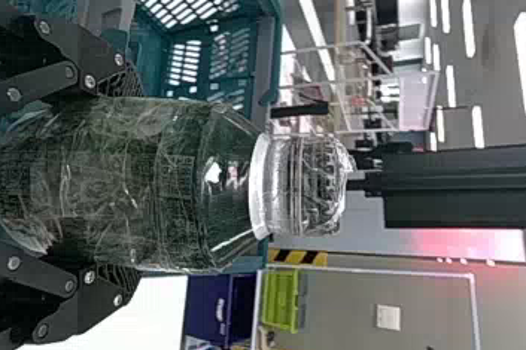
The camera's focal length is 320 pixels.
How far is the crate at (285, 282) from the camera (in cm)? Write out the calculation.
Real span ~ 33.1 cm
Edge pixels: (282, 330), (287, 269)
Apparent span = sqrt((287 - 282)**2 + (330 - 269)**2) = 61 px
Depth = focal length * real span / apparent span = 320 * 33.1 / 61 = 173.6 cm
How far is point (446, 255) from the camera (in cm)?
190.0
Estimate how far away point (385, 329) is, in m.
1.87
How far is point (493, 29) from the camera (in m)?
4.85
